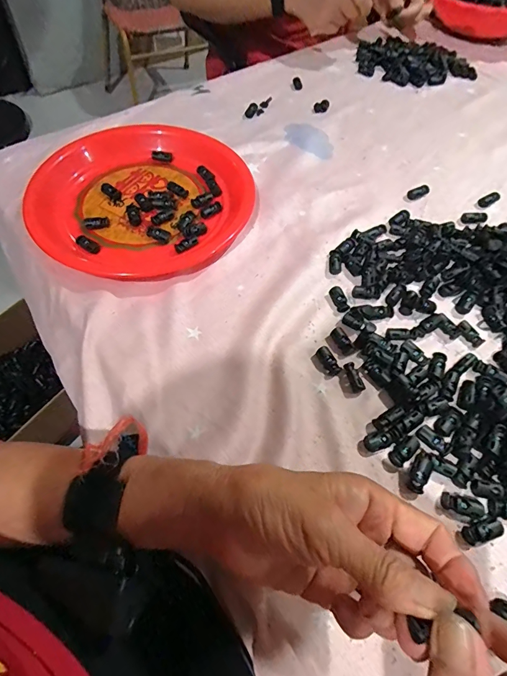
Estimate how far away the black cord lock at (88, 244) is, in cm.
43.0
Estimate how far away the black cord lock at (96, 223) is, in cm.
44.5
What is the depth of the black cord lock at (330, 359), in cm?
35.4
